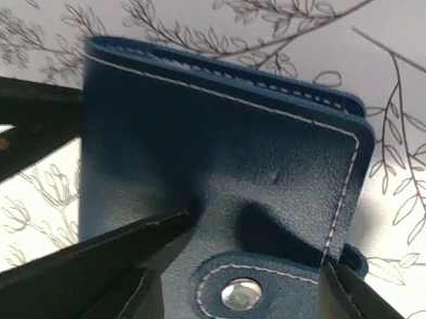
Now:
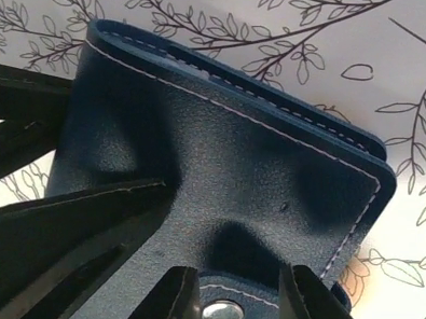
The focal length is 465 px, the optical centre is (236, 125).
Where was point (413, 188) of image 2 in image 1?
[387, 188]
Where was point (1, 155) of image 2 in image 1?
[16, 155]
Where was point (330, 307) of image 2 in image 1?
on the gripper
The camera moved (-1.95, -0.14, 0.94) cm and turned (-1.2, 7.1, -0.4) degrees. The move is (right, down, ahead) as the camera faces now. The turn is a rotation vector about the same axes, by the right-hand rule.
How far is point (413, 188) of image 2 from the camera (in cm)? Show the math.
Same point in image 1: (387, 188)
Lens distortion: small
Without the rotation = (387, 188) rotated by (1.2, -7.1, 0.4) degrees = (325, 177)
Disparity in x = 325 − 413 = -88 px
Pixels from centre = 325 − 236 = 89 px
Depth = (focal length × move right − pixels from centre × move ahead) / disparity = (465 × (-1.95) − 89 × 0.94) / (-88) = (-906.75 − 83.66) / (-88) = -990.41 / (-88) = 11.3 cm
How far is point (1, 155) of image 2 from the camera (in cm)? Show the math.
Same point in image 1: (16, 155)
Lens distortion: small
Without the rotation = (16, 155) rotated by (1.2, -7.1, 0.4) degrees = (-59, 145)
Disparity in x = -59 − 1 = -60 px
Pixels from centre = -59 − 236 = -295 px
Depth = (focal length × move right − pixels from centre × move ahead) / disparity = (465 × (-1.95) − (-295) × 0.94) / (-60) = (-906.75 − (-277.3)) / (-60) = -629.45 / (-60) = 10.5 cm
